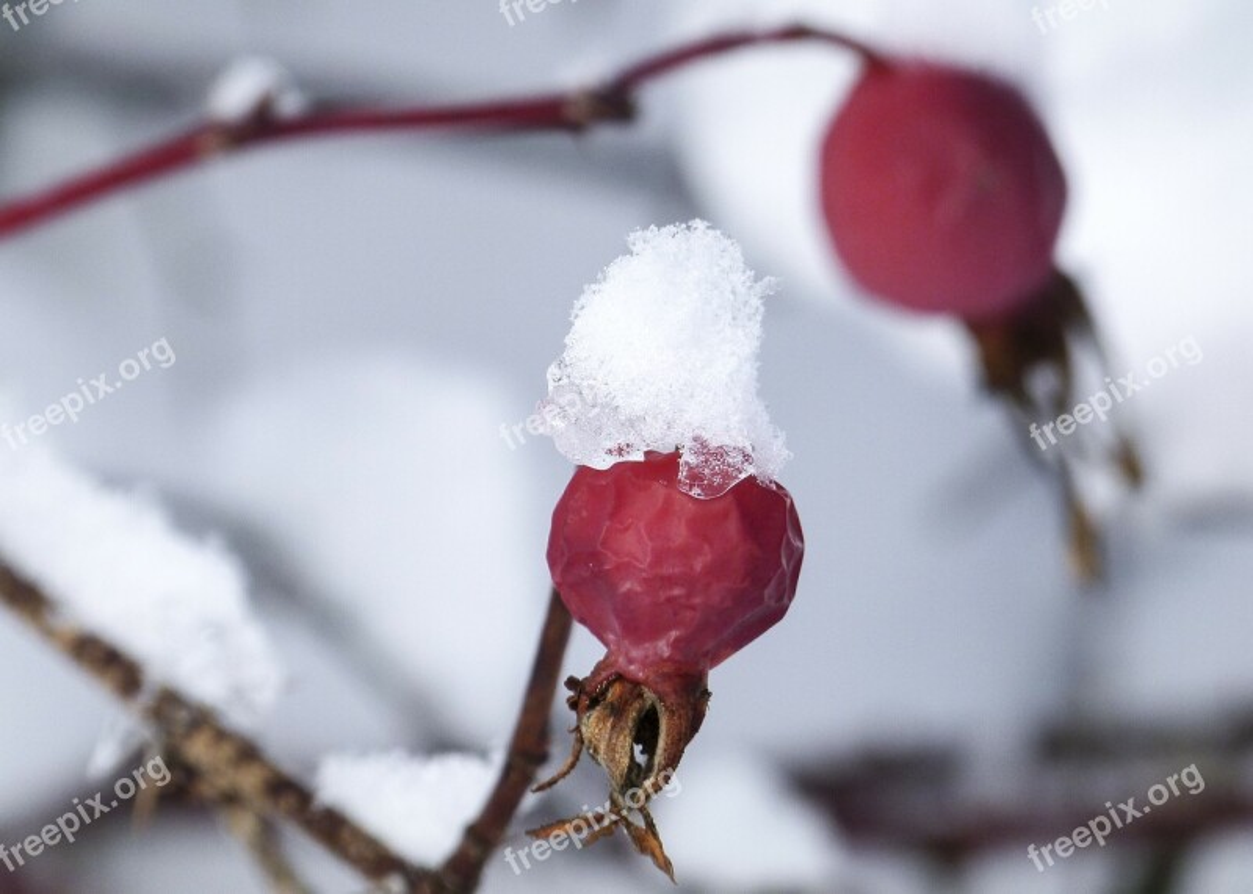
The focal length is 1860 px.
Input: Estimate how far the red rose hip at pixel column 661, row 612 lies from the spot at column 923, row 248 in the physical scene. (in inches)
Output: About 1.7 inches.
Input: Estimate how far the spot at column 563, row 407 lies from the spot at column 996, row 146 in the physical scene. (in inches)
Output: About 2.0 inches.
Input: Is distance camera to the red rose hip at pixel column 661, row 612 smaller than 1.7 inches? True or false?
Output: false
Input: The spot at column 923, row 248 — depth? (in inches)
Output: I'd say 4.7 inches.
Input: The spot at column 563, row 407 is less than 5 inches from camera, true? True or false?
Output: true
